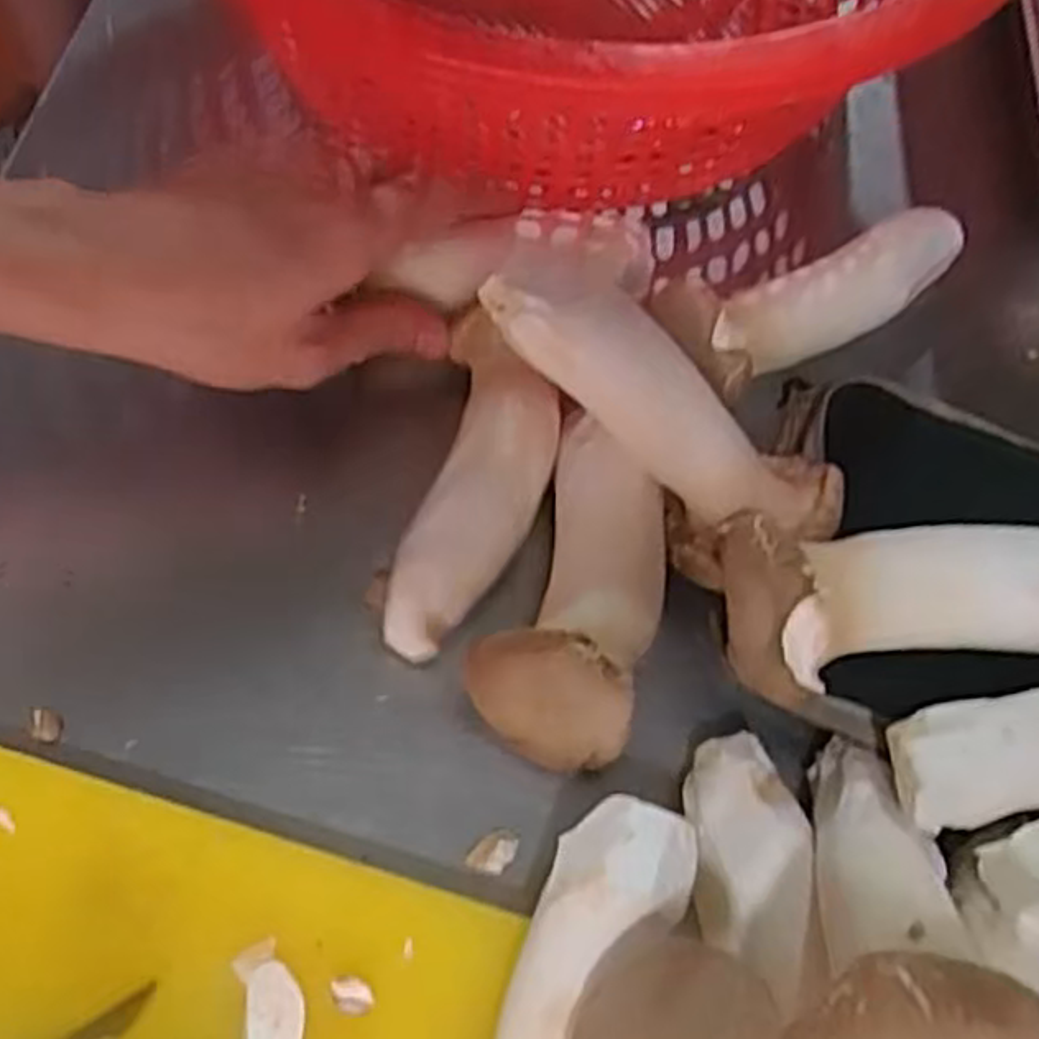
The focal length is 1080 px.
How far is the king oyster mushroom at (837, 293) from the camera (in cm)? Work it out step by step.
Opposite edges: (715, 352), (963, 229)
Real size ≈ 10.3 cm
Size in the image = √((963 - 715)² + (352 - 229)²) = 277 px
Depth = focal length × real size / size in the image = 1080 × 10.3 / 277 = 40.2 cm
